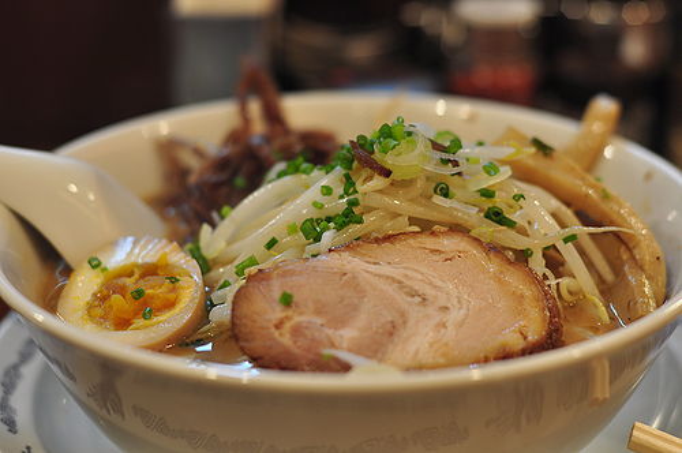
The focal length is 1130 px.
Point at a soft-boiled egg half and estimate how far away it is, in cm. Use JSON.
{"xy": [137, 294], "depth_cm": 36.8}
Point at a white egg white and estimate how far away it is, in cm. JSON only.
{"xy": [156, 325], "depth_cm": 36.0}
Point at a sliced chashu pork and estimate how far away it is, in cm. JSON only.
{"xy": [396, 304], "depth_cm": 33.3}
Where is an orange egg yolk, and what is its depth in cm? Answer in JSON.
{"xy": [137, 294], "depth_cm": 36.8}
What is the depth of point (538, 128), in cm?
48.9
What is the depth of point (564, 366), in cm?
30.3
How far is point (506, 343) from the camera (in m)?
0.32
